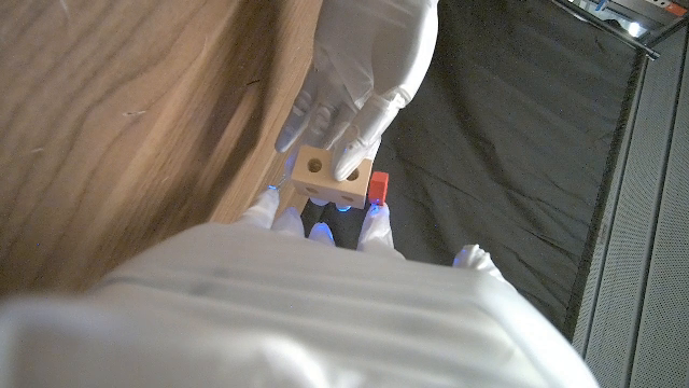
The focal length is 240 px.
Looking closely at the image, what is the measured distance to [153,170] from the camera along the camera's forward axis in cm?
16.8

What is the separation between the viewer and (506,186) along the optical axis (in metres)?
0.730

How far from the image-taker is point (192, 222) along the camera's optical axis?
0.762 ft

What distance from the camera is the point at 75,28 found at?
4.09 inches

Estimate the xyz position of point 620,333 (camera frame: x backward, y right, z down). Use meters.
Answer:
(-1.124, 1.274, 0.569)

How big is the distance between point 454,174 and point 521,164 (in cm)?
21.8

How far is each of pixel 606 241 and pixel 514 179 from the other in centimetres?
101.3

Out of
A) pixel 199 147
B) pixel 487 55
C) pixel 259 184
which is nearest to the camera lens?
pixel 199 147

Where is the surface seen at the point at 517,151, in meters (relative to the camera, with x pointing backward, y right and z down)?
(-0.751, 0.527, -0.147)

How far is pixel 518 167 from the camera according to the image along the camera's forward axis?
0.743 metres

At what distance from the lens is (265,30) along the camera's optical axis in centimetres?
21.9

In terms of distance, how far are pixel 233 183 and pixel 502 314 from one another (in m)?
0.277

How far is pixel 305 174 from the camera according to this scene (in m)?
0.183

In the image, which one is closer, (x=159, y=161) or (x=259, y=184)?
(x=159, y=161)

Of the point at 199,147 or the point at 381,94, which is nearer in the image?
the point at 381,94

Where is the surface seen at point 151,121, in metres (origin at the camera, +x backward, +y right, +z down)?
(-0.152, -0.126, -0.048)

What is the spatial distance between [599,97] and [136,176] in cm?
120.3

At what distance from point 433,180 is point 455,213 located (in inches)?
4.42

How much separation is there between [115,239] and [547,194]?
0.956m

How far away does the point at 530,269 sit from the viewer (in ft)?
2.275

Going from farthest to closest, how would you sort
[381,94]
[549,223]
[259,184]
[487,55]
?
[487,55]
[549,223]
[259,184]
[381,94]

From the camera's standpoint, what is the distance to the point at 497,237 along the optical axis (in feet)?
2.308

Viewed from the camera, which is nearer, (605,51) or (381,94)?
(381,94)
